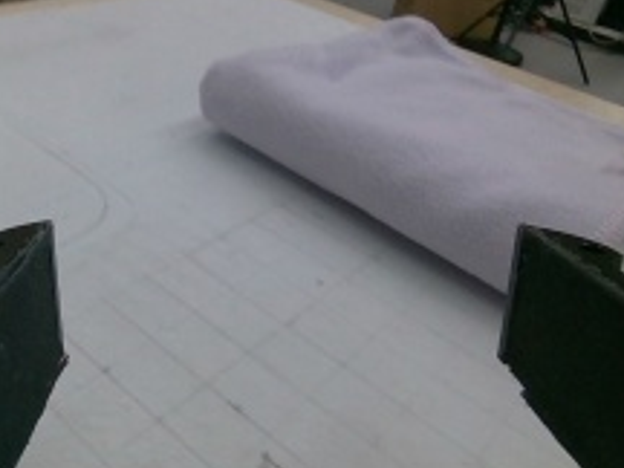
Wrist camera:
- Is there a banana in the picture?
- No, there isn't.
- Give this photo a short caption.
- Folded lavender cloth on a work table
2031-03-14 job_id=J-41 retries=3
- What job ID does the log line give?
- The job ID is J-41.
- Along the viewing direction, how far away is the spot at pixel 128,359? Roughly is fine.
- 19 centimeters
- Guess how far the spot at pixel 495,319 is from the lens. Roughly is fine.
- 25 centimeters
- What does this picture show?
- A folded pale purple cloth lies on a white surface marked with faint lines, with two dark gripper fingers at the sides of the view.
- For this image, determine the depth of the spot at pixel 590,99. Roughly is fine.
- 54 centimeters
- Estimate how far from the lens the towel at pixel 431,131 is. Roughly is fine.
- 28 centimeters
